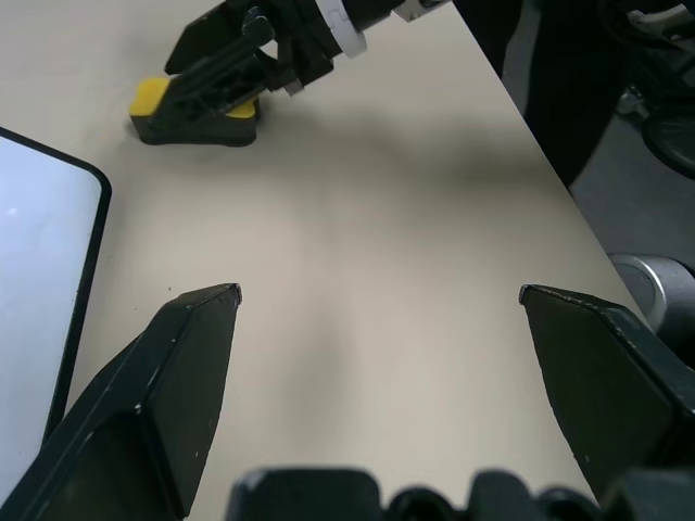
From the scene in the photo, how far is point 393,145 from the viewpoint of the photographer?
272mm

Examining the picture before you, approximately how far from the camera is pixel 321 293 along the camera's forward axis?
214 millimetres

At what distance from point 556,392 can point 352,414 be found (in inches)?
4.38

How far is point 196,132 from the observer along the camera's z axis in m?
0.24

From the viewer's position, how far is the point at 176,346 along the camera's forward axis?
0.07m

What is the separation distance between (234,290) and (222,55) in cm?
16.5

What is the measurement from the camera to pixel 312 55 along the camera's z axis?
226mm

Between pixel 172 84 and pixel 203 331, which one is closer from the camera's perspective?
pixel 203 331

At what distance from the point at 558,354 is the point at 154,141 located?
0.776 ft

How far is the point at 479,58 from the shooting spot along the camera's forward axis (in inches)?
13.72

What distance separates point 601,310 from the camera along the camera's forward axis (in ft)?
0.25

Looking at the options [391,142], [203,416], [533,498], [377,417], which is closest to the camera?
[533,498]

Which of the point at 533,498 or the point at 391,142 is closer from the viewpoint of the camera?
the point at 533,498

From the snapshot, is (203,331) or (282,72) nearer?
(203,331)

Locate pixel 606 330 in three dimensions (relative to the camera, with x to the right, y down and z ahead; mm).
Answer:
(44, 12, 72)

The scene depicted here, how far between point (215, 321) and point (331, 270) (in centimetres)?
13.7

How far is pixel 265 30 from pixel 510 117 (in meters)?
0.19

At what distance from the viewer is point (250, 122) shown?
0.24m

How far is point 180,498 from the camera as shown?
0.07 meters

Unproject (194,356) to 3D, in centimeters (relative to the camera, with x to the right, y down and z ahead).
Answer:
(-2.6, 1.6, 7.3)

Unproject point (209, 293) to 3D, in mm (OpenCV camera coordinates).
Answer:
(-29, 7, 89)

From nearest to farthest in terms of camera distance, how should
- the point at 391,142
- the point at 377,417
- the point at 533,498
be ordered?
the point at 533,498 < the point at 377,417 < the point at 391,142
